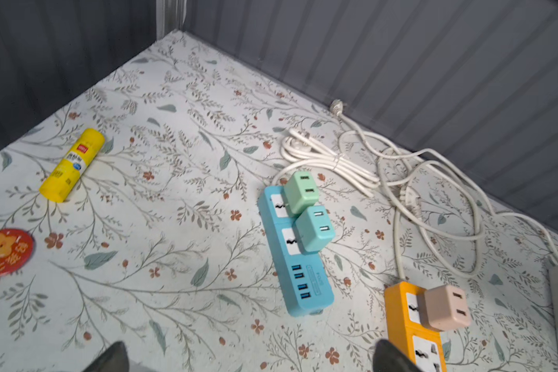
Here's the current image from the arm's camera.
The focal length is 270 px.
A lid slides in horizontally and hides the beige plug at (444, 307) only after hiding the green plug at (300, 189). From which side of the image does it enter: right or left?
A) left
B) right
Answer:
A
If arms enter from the left and right edges of the photo and the nearer arm always does the grasp, should the right arm take the beige plug at (444, 307)?
A) yes
B) no
Answer:
A
Which way, left or right, would I slide the gripper in a photo edit to move it toward the green plug at (300, 189)?
A) left
B) right
Answer:
B
